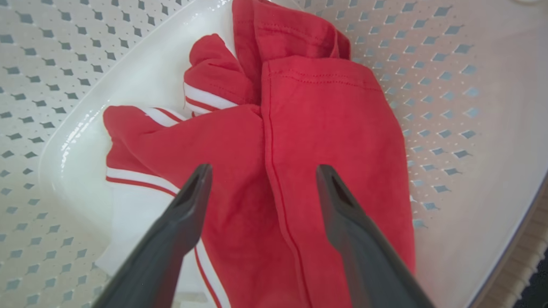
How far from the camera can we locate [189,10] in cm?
20.4

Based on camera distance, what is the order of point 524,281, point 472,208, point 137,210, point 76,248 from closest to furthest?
point 524,281
point 472,208
point 76,248
point 137,210

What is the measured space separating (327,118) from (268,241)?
0.085 metres

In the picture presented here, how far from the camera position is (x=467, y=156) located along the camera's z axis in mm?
157

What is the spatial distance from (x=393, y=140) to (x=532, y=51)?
84 millimetres

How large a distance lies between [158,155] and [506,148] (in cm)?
20.1

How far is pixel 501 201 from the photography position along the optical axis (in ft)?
0.424

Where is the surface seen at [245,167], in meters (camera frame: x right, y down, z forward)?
(-0.017, 0.008, 0.156)

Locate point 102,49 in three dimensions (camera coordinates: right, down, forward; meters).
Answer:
(-0.108, -0.066, 0.159)

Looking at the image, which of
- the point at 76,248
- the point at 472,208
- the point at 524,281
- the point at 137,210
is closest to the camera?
the point at 524,281

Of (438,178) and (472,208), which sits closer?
(472,208)

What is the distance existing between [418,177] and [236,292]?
0.450ft

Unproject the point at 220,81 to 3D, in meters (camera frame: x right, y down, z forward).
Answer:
(-0.036, -0.050, 0.179)

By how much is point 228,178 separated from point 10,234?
0.123 meters

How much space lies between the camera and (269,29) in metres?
0.174

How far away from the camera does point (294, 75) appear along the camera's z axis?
0.567 ft

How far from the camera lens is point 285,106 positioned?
16.7 centimetres

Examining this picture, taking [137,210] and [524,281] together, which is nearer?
[524,281]

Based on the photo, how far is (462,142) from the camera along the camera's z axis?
164 mm

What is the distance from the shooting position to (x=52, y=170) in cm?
17.5

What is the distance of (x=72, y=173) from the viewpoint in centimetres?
18.8

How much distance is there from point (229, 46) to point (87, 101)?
111mm

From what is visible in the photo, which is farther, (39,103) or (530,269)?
(39,103)
